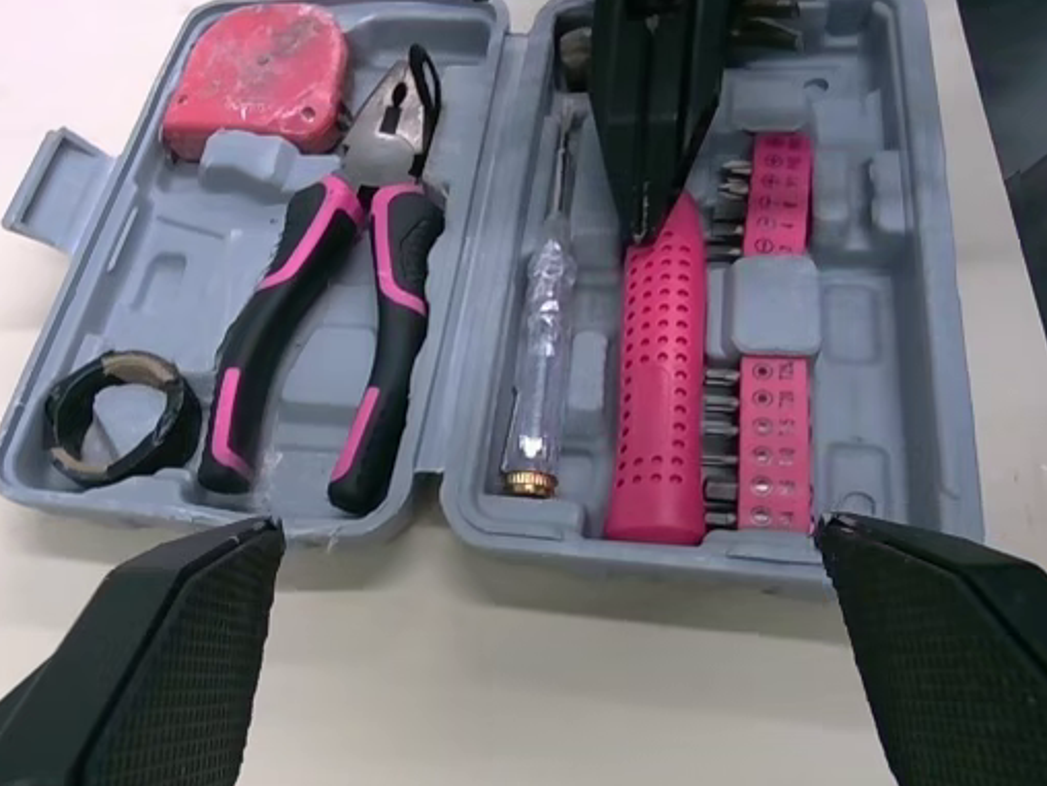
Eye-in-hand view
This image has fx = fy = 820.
i need the depth for the black tape roll
I need it in inches. A rough figure will do.
Approximately 8 inches.

how far away is the tool case from the camera in this shot
I need it in inches. A rough figure will do.
10 inches, roughly.

